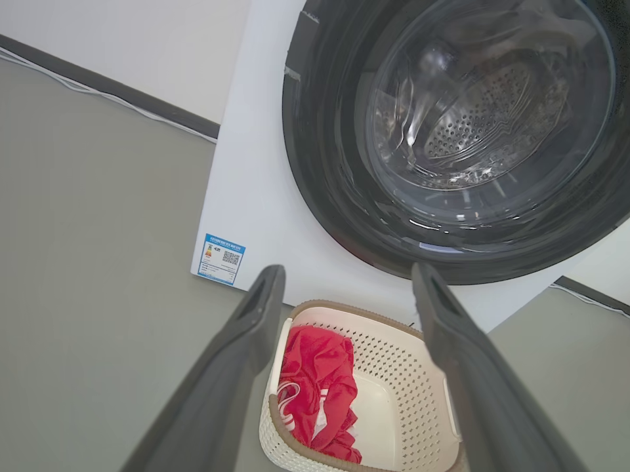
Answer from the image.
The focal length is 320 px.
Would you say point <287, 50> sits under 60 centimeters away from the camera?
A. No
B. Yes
B
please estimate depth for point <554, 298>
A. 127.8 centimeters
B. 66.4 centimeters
A
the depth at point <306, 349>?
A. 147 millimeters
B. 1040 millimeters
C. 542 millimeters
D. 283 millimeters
C
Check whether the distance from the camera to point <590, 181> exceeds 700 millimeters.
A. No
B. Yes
A
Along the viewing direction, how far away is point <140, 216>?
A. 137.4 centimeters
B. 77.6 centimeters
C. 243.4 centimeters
B
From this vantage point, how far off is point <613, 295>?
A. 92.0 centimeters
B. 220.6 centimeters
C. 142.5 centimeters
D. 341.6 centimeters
C
